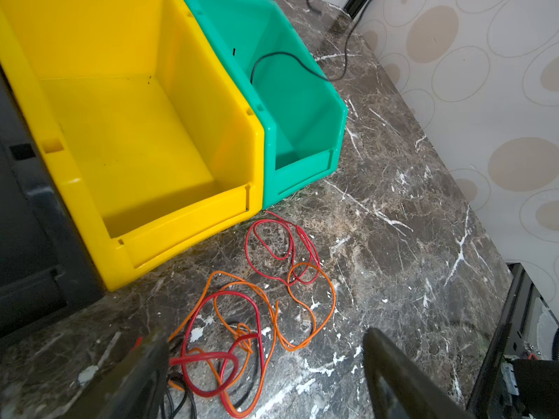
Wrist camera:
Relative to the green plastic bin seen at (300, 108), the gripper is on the left.
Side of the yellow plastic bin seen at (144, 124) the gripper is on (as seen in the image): right
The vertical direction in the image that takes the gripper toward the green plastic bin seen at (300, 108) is up.
